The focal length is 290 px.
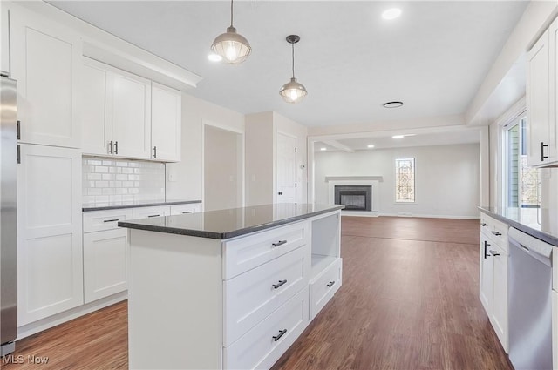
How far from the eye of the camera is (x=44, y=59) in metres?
2.15

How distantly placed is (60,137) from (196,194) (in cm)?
220

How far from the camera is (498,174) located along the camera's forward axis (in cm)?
446

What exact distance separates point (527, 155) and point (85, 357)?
11.2 ft

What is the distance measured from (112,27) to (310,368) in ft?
9.83

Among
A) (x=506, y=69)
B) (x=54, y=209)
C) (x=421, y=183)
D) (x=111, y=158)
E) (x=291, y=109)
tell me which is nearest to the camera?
(x=54, y=209)

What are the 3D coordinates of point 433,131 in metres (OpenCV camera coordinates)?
(2.90, -1.00, 5.40)

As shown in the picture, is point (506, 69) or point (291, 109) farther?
point (291, 109)

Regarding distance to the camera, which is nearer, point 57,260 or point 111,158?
point 57,260

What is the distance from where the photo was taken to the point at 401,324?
2293 mm

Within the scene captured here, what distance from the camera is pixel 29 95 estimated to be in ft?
6.77

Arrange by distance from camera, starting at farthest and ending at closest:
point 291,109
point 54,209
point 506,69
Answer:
point 291,109
point 506,69
point 54,209

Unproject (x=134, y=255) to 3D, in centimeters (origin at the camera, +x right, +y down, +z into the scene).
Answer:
(-75, 37, 149)

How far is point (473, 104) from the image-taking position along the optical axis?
14.1ft

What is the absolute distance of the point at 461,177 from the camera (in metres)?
9.12

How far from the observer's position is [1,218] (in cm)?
183

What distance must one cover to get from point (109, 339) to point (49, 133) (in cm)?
158

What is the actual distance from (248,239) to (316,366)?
3.22 feet

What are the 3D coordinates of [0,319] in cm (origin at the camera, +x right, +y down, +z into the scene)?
(-174, 84, 180)

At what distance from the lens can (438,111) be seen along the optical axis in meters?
5.05

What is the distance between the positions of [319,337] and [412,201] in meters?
8.84

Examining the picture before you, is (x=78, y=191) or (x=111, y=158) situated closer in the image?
(x=78, y=191)

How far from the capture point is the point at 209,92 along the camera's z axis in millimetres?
4133
